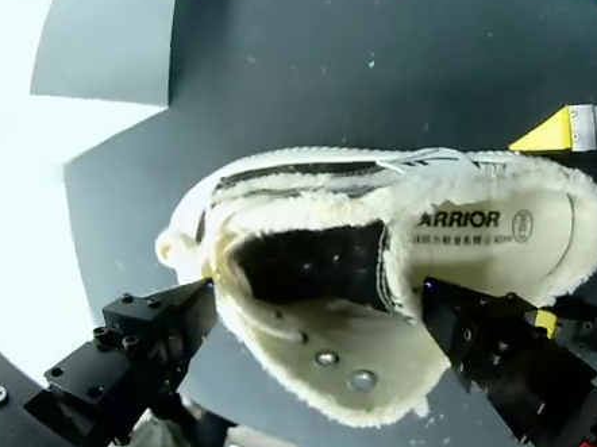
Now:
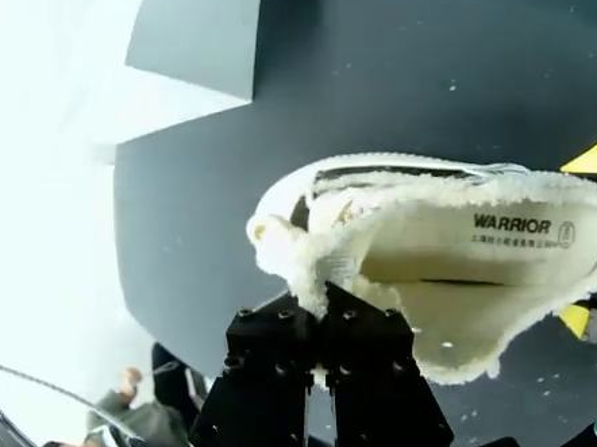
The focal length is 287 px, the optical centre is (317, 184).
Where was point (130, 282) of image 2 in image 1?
[94, 303]
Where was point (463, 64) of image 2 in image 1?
[389, 36]
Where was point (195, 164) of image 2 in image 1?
[128, 177]
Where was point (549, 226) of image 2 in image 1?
[498, 217]
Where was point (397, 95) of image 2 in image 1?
[315, 80]
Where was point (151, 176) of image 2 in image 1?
[94, 193]
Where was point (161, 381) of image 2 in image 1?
hidden
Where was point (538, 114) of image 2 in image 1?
[482, 84]
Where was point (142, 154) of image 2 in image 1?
[85, 171]
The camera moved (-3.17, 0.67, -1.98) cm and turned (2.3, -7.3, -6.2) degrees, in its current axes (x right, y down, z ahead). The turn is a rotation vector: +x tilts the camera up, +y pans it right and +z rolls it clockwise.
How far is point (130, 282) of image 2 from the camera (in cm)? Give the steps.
Same point in image 1: (94, 303)
Lens distortion: too large to triangulate
Depth by eye ~ 46.3 cm
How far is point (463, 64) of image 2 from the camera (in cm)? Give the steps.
Same point in image 1: (389, 36)
Lens distortion: too large to triangulate
Depth by eye ~ 17.8 cm
